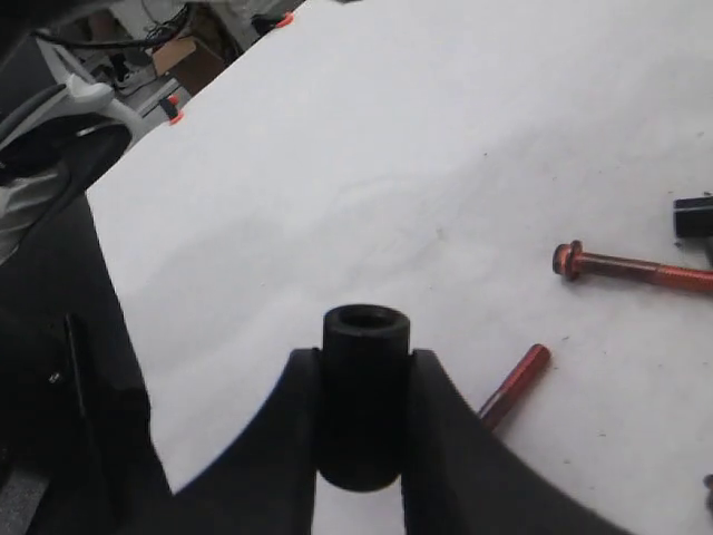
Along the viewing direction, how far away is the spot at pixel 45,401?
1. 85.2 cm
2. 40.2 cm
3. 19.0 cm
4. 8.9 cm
2
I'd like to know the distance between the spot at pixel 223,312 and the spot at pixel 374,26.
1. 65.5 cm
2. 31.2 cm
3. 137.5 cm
2
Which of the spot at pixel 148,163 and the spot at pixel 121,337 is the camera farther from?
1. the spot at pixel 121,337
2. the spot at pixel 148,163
2
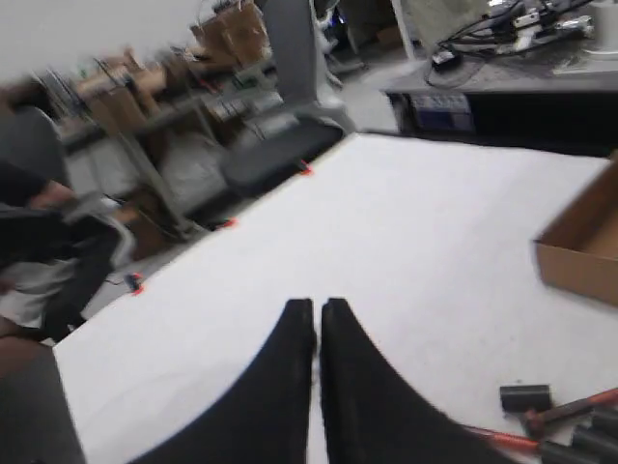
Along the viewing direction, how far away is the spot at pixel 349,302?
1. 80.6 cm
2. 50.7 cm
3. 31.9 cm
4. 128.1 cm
2
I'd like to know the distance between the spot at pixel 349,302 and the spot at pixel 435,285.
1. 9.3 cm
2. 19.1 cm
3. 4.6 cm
1
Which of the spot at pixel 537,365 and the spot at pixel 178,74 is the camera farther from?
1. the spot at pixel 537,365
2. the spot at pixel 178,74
2
